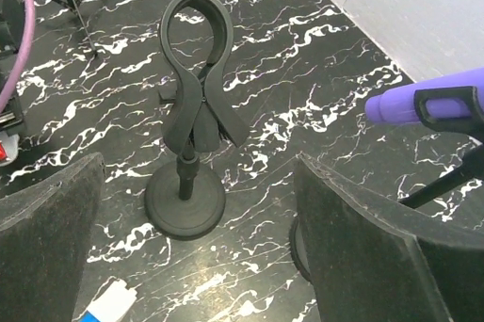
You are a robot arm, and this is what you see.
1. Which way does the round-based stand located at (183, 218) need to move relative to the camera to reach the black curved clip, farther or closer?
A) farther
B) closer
B) closer
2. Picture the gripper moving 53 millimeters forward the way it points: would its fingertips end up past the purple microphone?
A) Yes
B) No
B) No
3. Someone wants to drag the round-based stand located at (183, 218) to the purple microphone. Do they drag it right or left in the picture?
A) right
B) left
A) right
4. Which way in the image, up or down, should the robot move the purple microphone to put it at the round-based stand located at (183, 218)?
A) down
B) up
A) down
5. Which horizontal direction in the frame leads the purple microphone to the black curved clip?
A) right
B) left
B) left
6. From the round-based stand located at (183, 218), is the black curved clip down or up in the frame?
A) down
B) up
B) up
